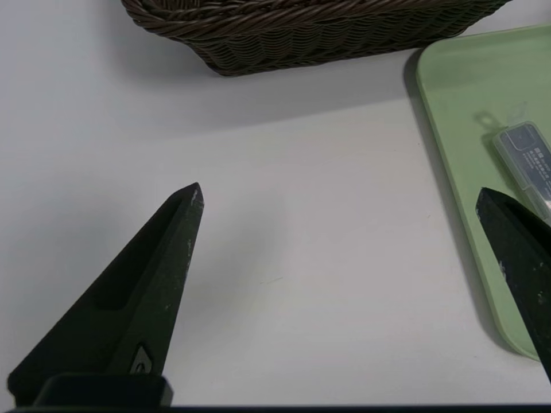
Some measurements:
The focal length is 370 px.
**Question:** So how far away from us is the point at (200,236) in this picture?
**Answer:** 28.7 centimetres.

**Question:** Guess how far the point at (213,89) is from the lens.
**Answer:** 32.5 centimetres.

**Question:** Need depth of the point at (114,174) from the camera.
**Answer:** 30.8 centimetres.

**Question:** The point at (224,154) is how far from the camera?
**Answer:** 30.6 centimetres.

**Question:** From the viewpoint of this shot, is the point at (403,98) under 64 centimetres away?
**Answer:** Yes.

